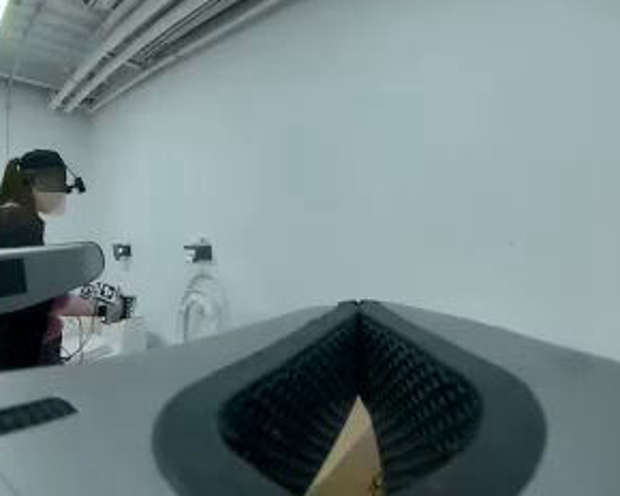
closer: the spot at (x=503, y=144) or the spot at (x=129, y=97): The spot at (x=503, y=144).
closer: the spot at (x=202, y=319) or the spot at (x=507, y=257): The spot at (x=507, y=257).
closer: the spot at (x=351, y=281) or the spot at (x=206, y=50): The spot at (x=351, y=281).
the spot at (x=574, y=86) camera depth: 0.86 metres.
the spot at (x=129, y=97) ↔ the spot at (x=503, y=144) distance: 3.31 metres.
